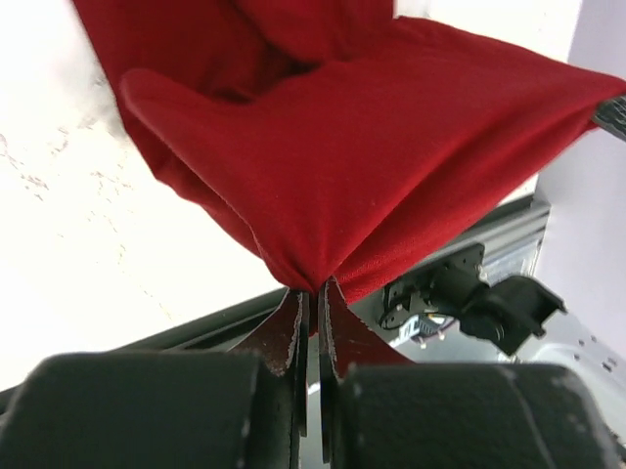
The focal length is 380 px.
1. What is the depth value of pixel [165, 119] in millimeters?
196mm.
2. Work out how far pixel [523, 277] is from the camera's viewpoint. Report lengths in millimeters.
460mm.
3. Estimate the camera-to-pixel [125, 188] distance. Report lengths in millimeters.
266mm, roughly.
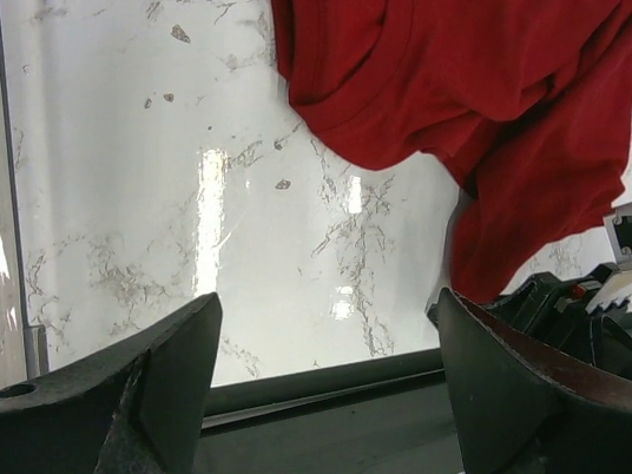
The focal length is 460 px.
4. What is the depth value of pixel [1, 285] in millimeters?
237mm.
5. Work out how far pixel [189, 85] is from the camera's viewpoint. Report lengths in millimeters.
259mm.
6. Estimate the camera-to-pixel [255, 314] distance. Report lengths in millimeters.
314mm, roughly.
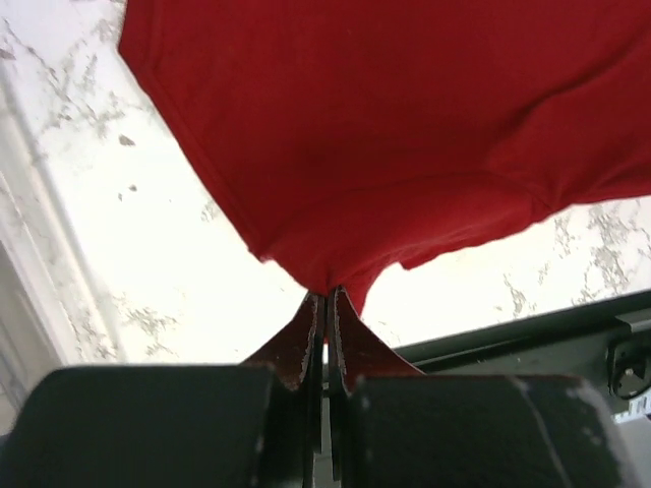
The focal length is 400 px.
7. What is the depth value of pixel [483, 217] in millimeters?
328mm.
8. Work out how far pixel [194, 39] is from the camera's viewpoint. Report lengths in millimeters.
266mm.
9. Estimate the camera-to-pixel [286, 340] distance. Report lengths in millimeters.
94mm, roughly.
